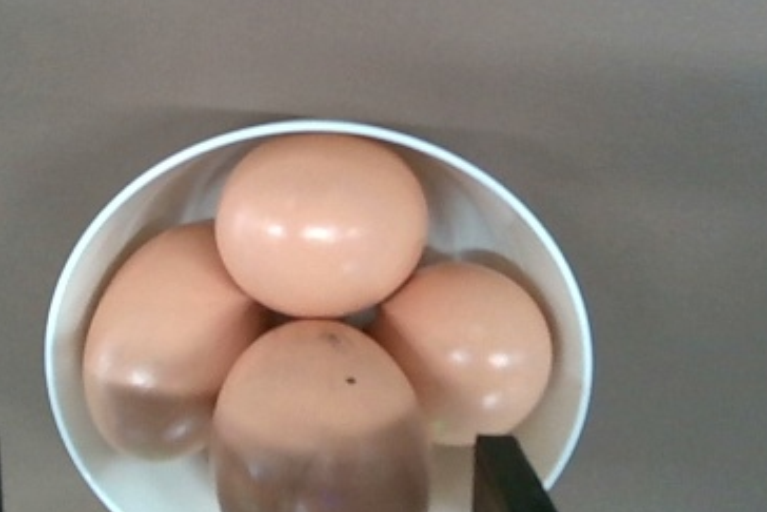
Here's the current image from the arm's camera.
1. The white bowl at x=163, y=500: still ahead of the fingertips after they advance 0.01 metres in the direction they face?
yes
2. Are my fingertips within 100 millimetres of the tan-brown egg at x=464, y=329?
yes
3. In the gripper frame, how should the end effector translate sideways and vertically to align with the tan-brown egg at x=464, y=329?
right: 4.7 centimetres, up: 2.1 centimetres
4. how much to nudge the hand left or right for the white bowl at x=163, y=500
left: 2.1 centimetres
